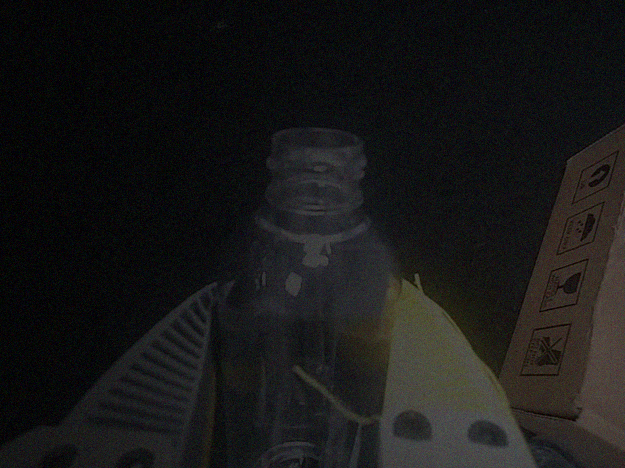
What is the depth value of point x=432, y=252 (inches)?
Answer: 8.7 in
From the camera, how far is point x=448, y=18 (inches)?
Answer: 10.7 in
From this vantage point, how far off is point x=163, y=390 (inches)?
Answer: 3.5 in
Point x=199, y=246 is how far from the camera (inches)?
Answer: 7.9 in
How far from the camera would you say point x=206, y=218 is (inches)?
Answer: 8.1 in
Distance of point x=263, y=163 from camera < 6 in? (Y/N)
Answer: N
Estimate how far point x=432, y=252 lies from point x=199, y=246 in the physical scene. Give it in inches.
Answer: 4.4 in
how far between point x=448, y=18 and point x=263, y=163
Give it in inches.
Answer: 6.1 in
